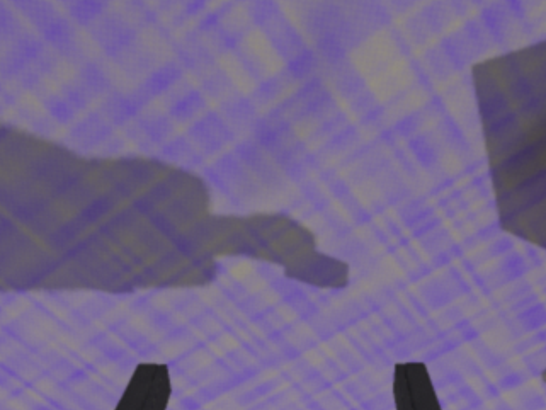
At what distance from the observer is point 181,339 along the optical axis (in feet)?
0.66

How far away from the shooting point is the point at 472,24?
0.15 metres

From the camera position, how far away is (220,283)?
0.623 feet

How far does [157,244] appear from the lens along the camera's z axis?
0.603 feet

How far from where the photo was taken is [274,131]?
0.16 m

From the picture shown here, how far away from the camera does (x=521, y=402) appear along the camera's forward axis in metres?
0.21

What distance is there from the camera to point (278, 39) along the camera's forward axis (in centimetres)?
15.2

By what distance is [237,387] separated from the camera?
212mm
